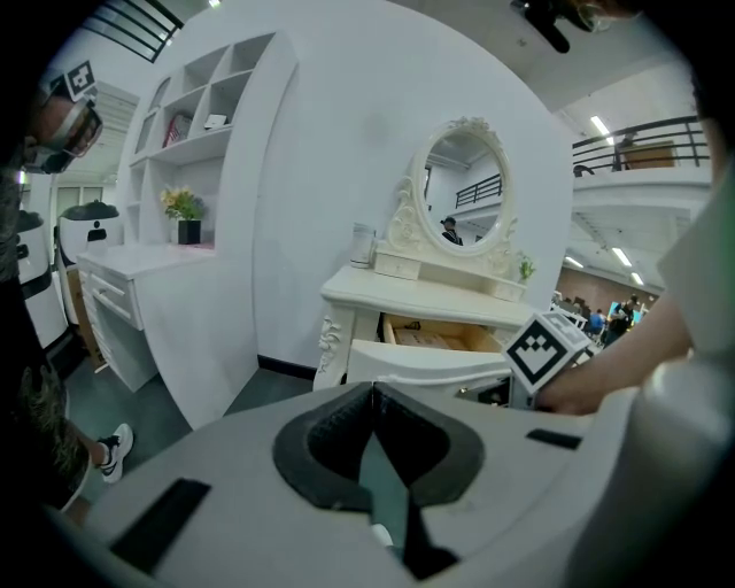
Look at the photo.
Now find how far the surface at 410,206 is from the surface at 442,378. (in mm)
About 673 mm, straight-line.
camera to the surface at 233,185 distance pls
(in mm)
I'd say 514 mm.
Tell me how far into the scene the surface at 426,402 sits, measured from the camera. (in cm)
7.4 cm, roughly.
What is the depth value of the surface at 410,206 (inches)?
The depth is 26.7 in.
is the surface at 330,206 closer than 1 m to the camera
Yes
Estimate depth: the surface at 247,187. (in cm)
I'd say 59.9 cm.
